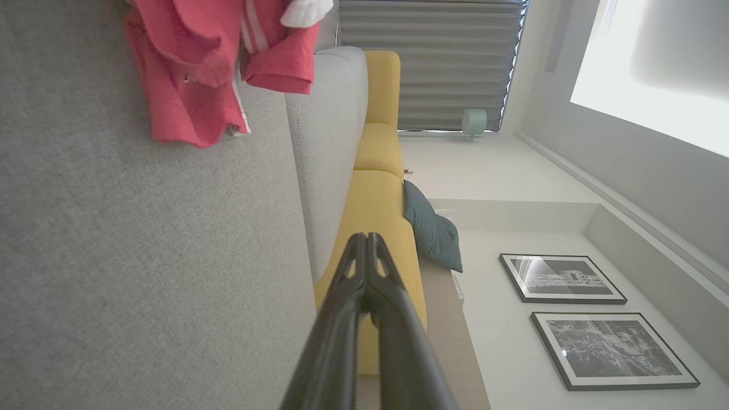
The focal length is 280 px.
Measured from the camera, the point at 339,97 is 957 mm away.
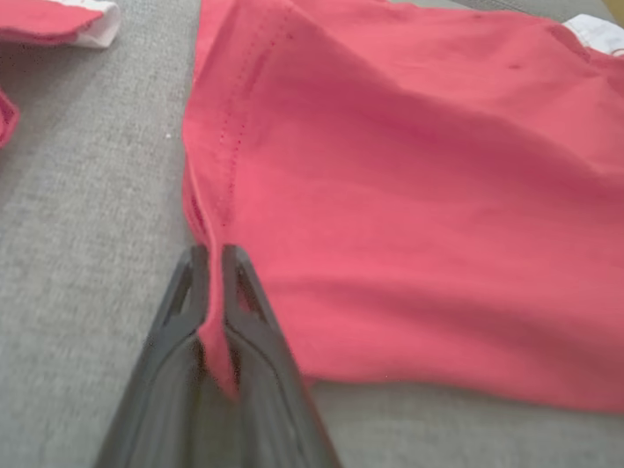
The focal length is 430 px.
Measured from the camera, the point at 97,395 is 81 mm away.
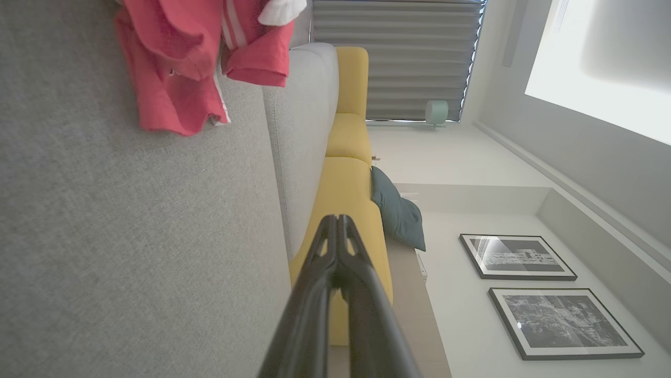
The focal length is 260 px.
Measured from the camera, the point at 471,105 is 3592 mm away.
